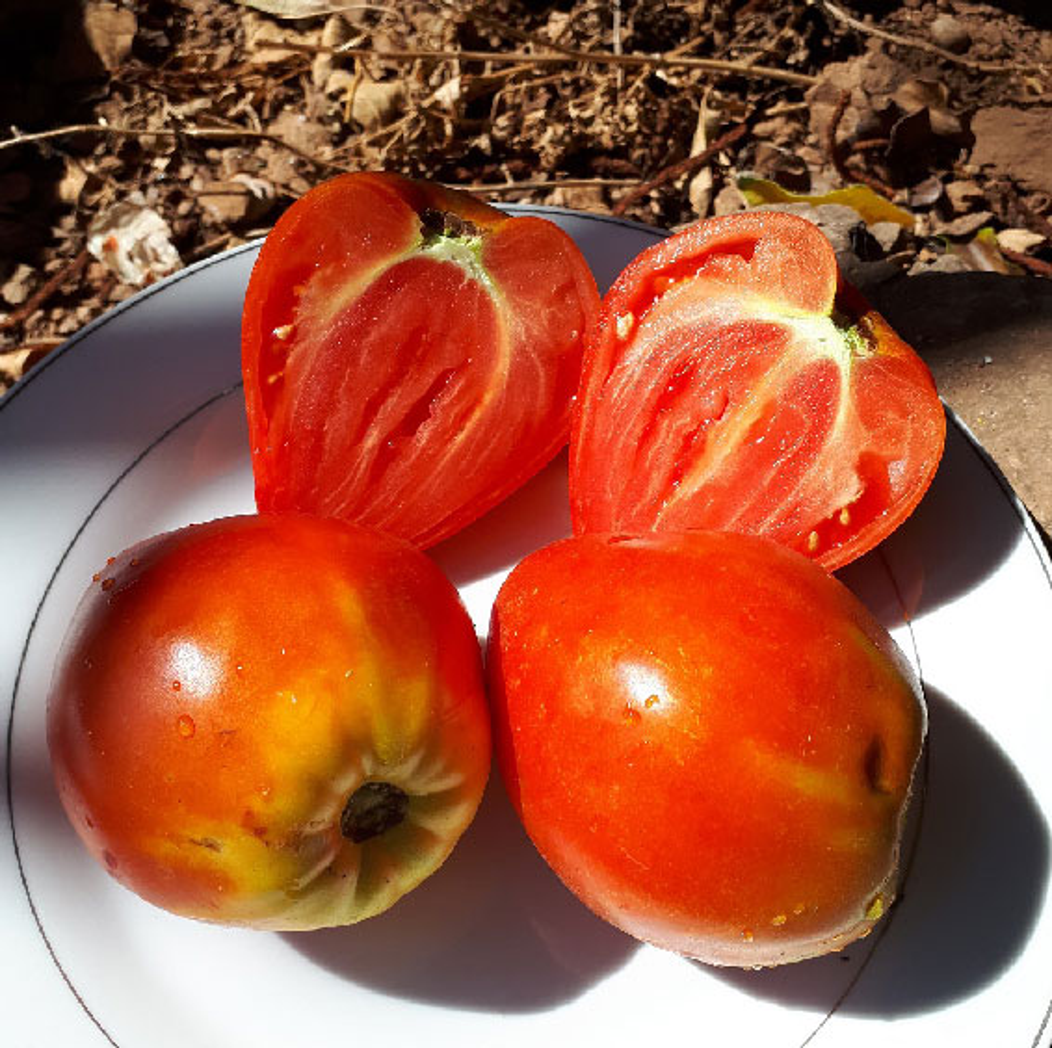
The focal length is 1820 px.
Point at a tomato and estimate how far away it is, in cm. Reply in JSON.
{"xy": [272, 720], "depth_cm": 28.9}
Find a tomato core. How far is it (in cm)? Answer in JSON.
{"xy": [372, 811], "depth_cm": 30.4}
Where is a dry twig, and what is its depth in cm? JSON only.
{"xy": [560, 60], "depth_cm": 50.3}
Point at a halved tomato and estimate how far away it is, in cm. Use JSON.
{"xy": [409, 355], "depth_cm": 36.5}
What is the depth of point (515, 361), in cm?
36.7
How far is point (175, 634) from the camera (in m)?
0.297
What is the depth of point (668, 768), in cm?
29.3
